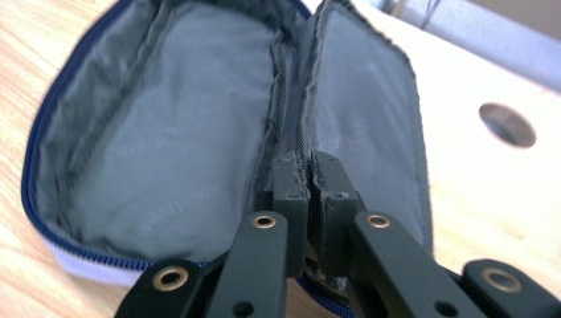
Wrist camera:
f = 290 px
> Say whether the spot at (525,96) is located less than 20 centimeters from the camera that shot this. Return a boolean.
false
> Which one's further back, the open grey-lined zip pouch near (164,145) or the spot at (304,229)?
the open grey-lined zip pouch near (164,145)
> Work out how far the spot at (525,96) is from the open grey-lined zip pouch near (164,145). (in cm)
about 32.4 centimeters
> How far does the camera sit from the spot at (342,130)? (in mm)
about 177 millimeters
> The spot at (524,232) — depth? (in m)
about 0.184 meters
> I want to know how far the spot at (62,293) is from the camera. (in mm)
about 123 millimeters
